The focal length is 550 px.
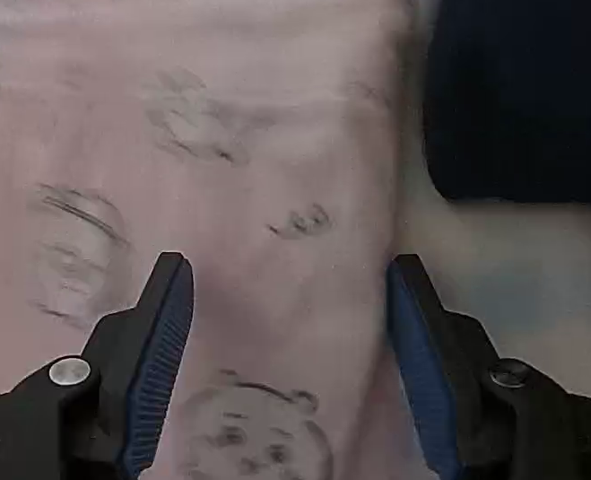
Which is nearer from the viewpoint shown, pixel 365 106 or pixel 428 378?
pixel 428 378

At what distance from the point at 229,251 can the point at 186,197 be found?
0.058ft

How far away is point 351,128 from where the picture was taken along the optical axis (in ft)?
0.383

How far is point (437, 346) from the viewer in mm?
83

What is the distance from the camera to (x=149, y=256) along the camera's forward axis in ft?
0.426

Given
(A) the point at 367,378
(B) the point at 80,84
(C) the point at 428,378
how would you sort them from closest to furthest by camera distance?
1. (C) the point at 428,378
2. (A) the point at 367,378
3. (B) the point at 80,84

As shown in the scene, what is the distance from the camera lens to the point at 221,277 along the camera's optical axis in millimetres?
122

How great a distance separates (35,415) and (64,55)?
12.1 centimetres

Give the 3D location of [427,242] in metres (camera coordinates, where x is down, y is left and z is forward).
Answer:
(0.001, -0.028, 0.115)

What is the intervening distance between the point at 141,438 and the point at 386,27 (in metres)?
0.099

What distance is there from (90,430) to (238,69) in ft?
0.306

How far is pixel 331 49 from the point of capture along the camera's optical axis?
0.399 ft

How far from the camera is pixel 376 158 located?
0.379 feet

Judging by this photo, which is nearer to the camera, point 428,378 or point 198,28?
point 428,378

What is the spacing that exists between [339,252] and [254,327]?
0.081 ft

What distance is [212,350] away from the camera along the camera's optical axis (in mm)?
121

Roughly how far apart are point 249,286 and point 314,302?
0.59 inches

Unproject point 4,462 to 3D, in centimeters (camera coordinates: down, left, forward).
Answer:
(3.0, 3.5, 5.8)

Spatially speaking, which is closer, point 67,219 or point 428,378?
point 428,378

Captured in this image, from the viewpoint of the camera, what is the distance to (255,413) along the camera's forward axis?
4.67 inches

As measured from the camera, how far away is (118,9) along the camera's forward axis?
14.5 centimetres

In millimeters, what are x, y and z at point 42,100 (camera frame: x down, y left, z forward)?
(-40, 76, 150)

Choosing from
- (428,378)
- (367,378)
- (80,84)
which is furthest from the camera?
(80,84)
